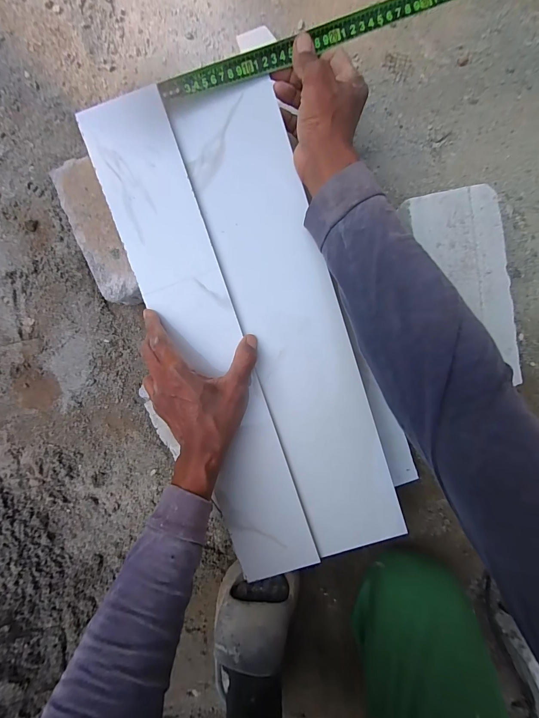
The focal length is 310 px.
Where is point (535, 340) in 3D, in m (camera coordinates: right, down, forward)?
(0.402, -0.028, 0.474)

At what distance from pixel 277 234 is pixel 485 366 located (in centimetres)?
25.3

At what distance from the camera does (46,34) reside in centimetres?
44.1

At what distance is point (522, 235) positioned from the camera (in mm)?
461

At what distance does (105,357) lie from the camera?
0.470 metres

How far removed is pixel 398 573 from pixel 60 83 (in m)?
0.827

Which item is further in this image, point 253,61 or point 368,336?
point 253,61

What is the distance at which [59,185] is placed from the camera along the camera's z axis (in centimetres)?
38.4

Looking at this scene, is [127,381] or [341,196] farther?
[127,381]

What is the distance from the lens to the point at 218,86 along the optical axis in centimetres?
35.4

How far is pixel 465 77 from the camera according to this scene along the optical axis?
1.455 ft

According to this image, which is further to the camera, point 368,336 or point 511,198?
point 511,198

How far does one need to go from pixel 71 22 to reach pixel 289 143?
38.2 cm

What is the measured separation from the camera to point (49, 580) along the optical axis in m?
0.489

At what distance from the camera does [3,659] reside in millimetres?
454

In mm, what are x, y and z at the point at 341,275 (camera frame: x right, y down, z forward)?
(73, -84, 317)

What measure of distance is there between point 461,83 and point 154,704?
787mm

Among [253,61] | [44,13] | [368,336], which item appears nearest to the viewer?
[368,336]

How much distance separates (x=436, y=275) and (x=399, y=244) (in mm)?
42

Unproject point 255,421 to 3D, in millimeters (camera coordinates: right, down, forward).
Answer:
(-17, 77, 384)

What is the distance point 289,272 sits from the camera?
0.370 m

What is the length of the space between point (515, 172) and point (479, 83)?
0.135 m

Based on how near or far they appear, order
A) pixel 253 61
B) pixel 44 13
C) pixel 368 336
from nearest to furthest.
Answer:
pixel 368 336 < pixel 253 61 < pixel 44 13
